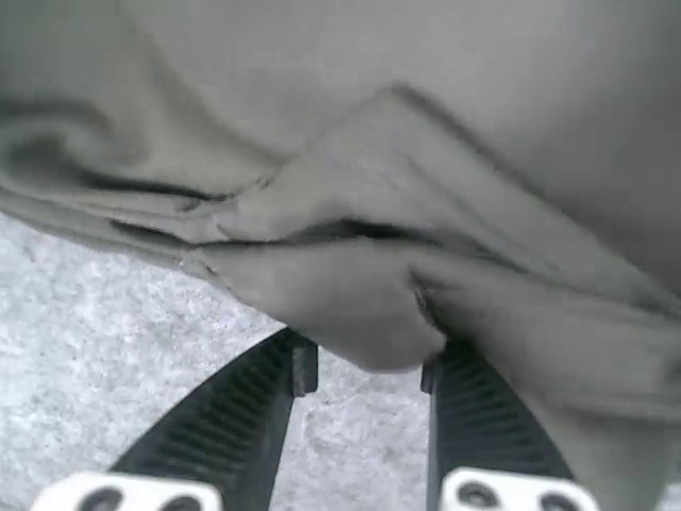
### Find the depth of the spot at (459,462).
83 millimeters

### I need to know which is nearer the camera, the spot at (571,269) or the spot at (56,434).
the spot at (571,269)

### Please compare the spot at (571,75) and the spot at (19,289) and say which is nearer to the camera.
the spot at (571,75)

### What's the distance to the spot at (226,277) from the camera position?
124 millimeters

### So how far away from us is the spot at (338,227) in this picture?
121 millimeters

